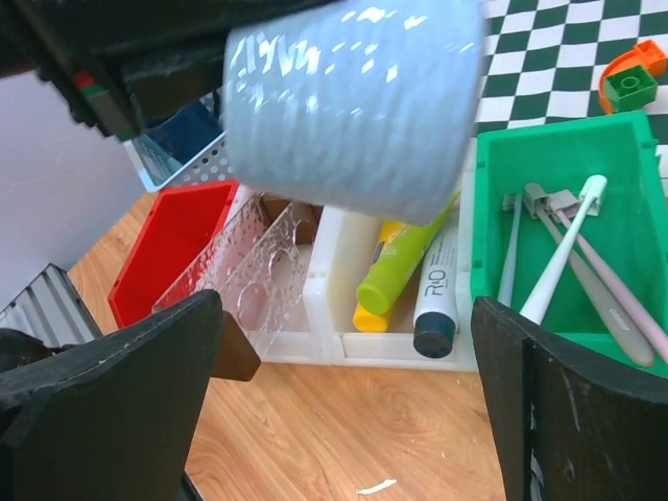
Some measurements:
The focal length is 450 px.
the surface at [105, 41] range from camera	13.4 centimeters
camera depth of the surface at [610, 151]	32.7 centimeters
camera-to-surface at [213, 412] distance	43.1 centimeters
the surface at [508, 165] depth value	36.3 centimeters
